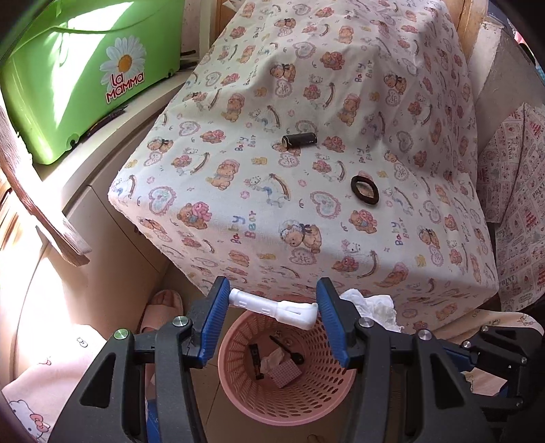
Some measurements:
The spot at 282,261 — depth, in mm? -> 204
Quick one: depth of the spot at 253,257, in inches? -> 8.3
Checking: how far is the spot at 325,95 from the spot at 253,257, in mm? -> 240
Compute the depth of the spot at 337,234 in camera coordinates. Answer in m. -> 0.189
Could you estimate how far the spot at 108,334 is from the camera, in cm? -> 29.9
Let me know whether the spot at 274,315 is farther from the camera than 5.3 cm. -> yes
